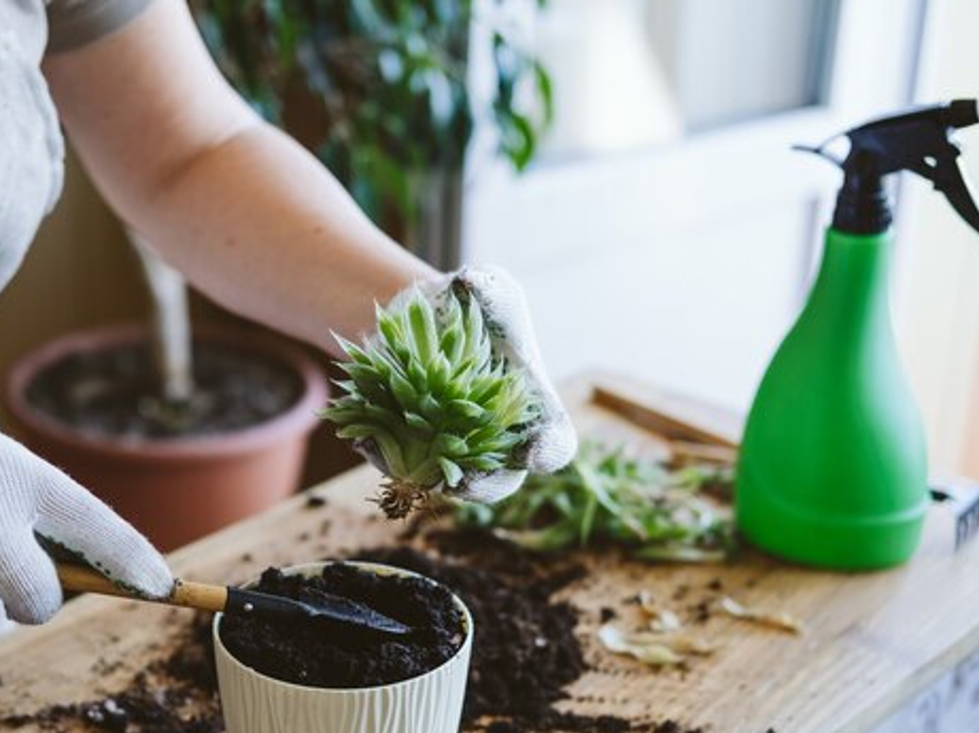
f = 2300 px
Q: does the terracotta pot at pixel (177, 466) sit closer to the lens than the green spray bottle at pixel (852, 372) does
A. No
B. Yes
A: A
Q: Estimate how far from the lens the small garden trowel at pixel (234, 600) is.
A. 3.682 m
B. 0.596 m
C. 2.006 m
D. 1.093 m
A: D
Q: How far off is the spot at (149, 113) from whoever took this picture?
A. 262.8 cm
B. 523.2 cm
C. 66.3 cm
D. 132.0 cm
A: D
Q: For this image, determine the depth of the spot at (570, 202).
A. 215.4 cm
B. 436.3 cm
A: A
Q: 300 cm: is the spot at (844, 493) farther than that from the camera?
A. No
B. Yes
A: A
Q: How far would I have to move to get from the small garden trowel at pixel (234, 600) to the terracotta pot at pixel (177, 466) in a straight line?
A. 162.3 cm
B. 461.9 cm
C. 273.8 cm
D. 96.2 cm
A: D
